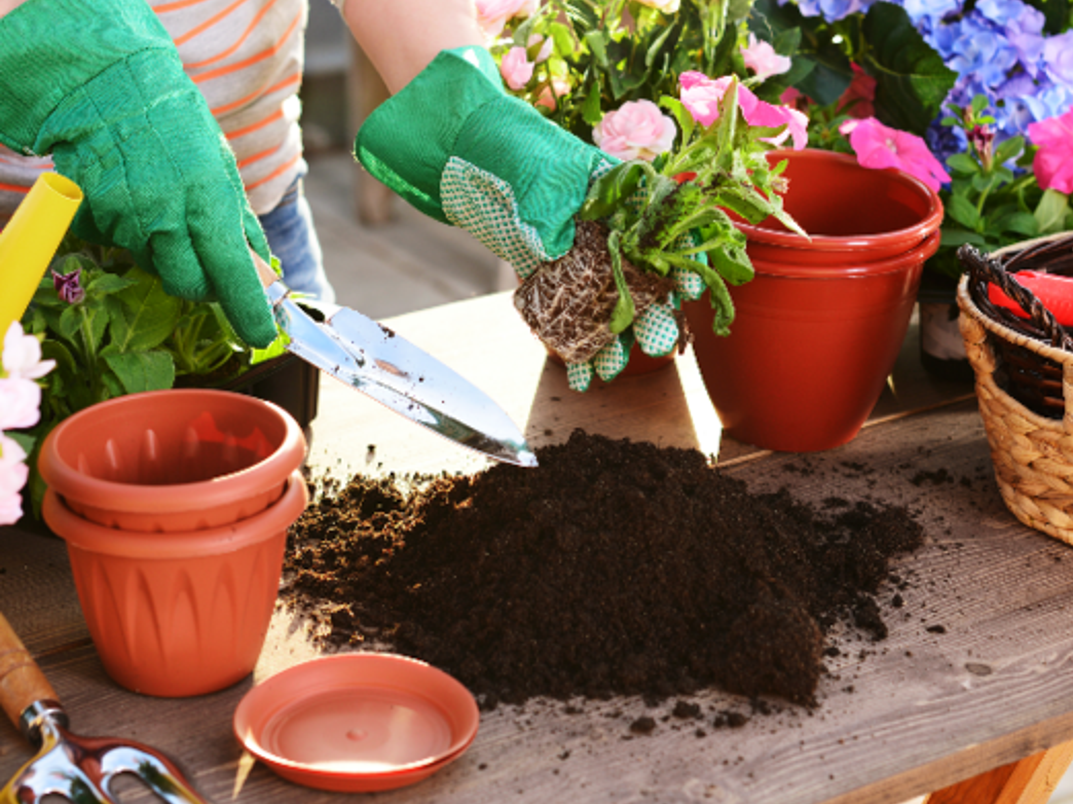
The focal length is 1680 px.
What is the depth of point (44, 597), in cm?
91.9
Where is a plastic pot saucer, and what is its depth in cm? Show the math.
Pixel: (358, 722)
Opposite edges: (235, 726), (477, 718)
Size in pixels = √((477 - 235)² + (726 - 718)²) = 242 px
Real size ≈ 11.9 cm
Distance = focal length · real size / size in pixels = 1680 · 11.9 / 242 = 82.6 cm
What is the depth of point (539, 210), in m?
0.956
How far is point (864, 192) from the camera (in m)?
1.123
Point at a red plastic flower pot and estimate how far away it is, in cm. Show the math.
Pixel: (819, 305)
Opposite edges: (755, 445), (882, 171)
Size in pixels = √((882 - 755)² + (445 - 171)²) = 302 px
Real size ≈ 19.2 cm
Distance = focal length · real size / size in pixels = 1680 · 19.2 / 302 = 106.8 cm
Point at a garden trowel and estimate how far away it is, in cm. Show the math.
Pixel: (395, 373)
Opposite edges: (253, 258), (537, 461)
Size in pixels = √((537 - 253)² + (461 - 258)²) = 349 px
Real size ≈ 20.3 cm
Distance = focal length · real size / size in pixels = 1680 · 20.3 / 349 = 97.7 cm
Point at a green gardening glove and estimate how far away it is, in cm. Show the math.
Pixel: (496, 177)
Opposite edges: (405, 87), (664, 354)
Size in pixels = √((664 - 405)² + (354 - 87)²) = 372 px
Real size ≈ 21.9 cm
Distance = focal length · real size / size in pixels = 1680 · 21.9 / 372 = 98.9 cm
